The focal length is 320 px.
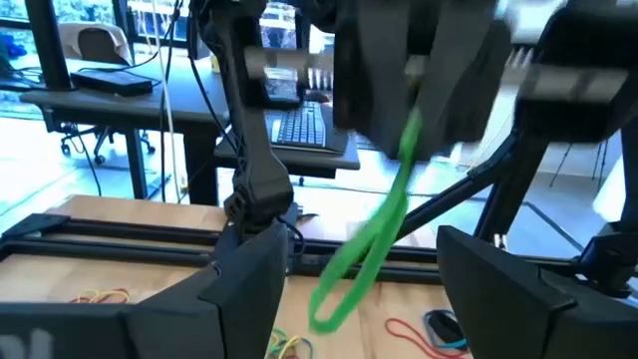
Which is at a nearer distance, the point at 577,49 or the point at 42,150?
the point at 577,49

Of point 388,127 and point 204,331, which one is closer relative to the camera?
point 204,331

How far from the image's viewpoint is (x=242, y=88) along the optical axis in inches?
16.32

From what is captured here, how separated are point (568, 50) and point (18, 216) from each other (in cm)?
259.9

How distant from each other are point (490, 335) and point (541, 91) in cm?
12.7

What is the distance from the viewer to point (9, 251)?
482mm

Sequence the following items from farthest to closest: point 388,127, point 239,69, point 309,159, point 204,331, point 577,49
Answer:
point 309,159, point 239,69, point 577,49, point 388,127, point 204,331

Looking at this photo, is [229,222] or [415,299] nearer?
[415,299]

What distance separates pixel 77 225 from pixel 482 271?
2.113 ft

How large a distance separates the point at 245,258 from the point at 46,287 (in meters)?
0.53

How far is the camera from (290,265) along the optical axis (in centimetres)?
50.9

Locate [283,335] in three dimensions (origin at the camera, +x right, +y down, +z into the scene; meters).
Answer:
(-0.050, 0.198, 0.416)

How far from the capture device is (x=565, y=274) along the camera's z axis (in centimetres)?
56.1

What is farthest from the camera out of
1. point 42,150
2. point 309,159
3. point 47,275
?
point 42,150

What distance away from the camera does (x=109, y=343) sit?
0.04 metres

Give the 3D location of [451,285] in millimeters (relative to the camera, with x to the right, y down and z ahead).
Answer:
(38, 30, 94)

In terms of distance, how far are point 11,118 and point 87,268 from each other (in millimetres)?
3764

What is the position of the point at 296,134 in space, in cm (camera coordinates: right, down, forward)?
(-6.7, -12.9, 85.4)

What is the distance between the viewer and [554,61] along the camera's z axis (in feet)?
0.48

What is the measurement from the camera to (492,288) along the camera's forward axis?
2.90 inches

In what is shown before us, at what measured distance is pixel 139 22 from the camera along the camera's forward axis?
295.5 centimetres

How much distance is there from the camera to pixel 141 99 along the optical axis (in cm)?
77.5

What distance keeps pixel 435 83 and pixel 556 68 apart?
0.233 feet
